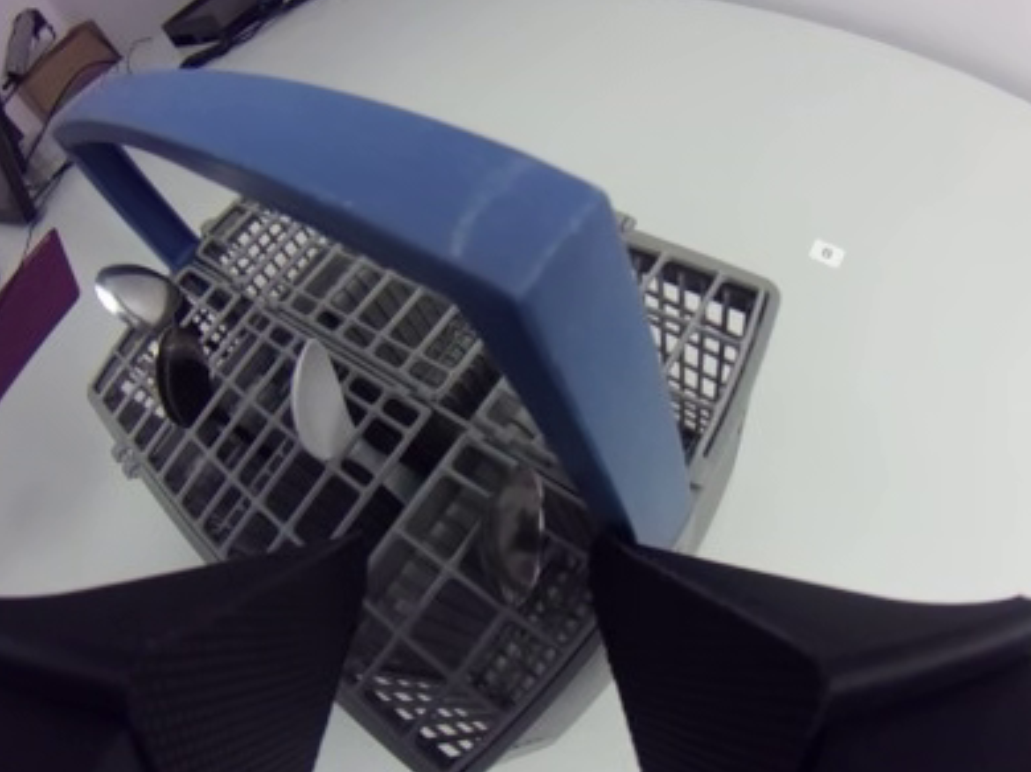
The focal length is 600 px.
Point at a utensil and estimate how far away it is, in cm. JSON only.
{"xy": [514, 527], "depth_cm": 13.4}
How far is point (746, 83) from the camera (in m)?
0.360
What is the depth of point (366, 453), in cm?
15.9
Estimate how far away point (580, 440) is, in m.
0.074
